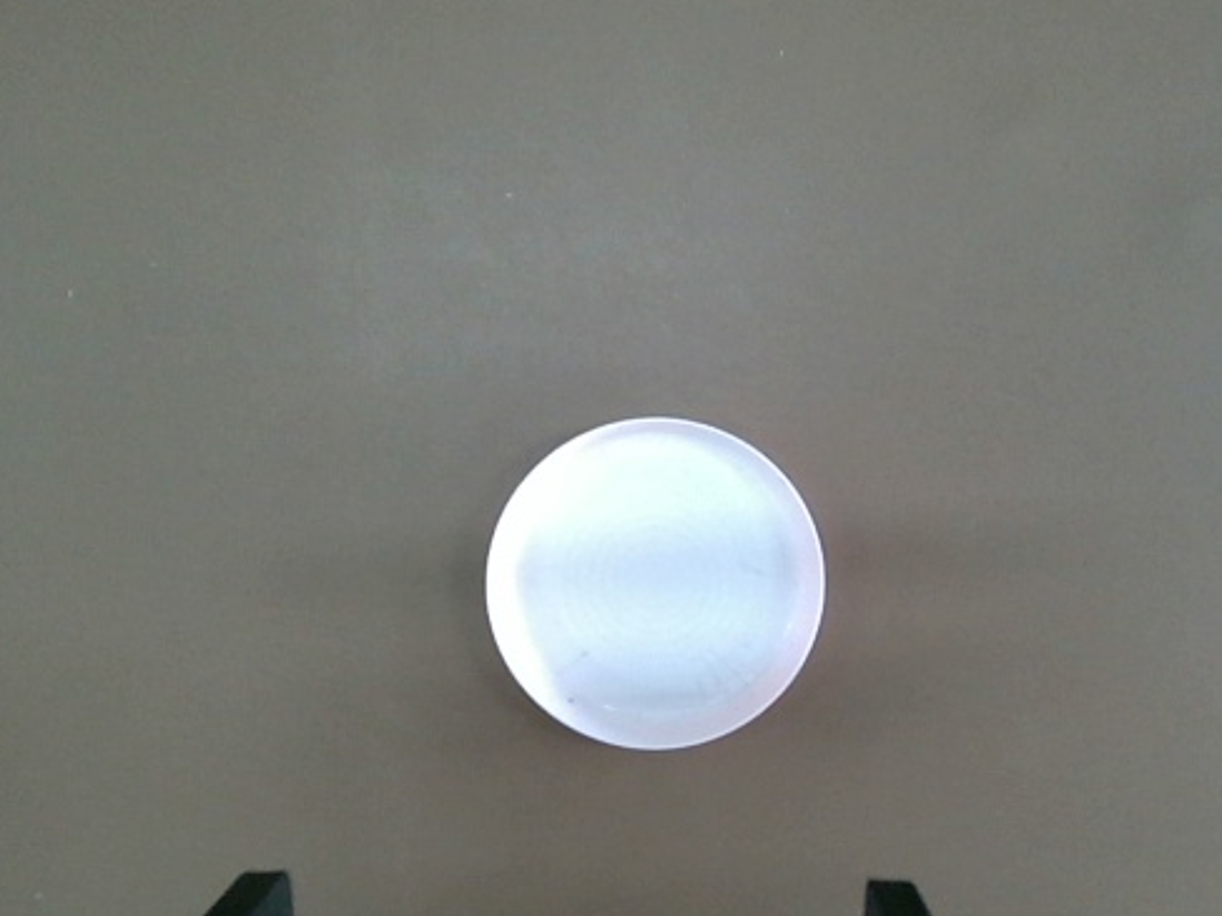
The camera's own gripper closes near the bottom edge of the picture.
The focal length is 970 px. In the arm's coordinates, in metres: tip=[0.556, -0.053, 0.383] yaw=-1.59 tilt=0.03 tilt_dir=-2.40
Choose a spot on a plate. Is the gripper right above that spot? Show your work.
Plate: at (653, 583)
Going straight down, the gripper lands at: (612, 564)
Gap right in the picture ≈ 0.023 m
Gap up in the picture ≈ -0.012 m
Picture right, in the arm's axes = (cos(yaw), sin(yaw)) = (cos(-1.59), sin(-1.59)) = (-0.019, -1.000)
Picture up, in the arm's axes = (-sin(yaw), cos(yaw)) = (1.000, -0.019)
Move = gap right * picture right + gap up * picture up = 0.023 * (-0.019, -1.000) + (-0.012) * (1.000, -0.019) = (-0.012, -0.023) m
New position = tip + move = (0.556, -0.053) + (-0.012, -0.023) = (0.544, -0.076) m
Distance to move = sqrt((-0.012)^2 + (-0.023)^2) = 0.026 m
Lined up (within 0.02 m)? 0.026 >= 0.02, so no
